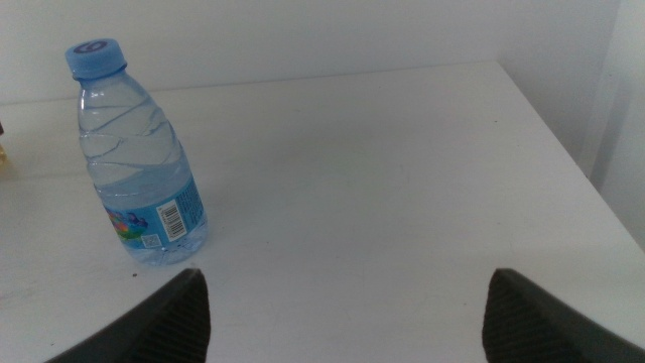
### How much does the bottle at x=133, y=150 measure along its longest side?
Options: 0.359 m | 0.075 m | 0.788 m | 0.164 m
0.164 m

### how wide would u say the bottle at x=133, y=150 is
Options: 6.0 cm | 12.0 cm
6.0 cm

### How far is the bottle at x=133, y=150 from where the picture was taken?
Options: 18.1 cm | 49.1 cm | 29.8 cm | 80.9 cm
29.8 cm

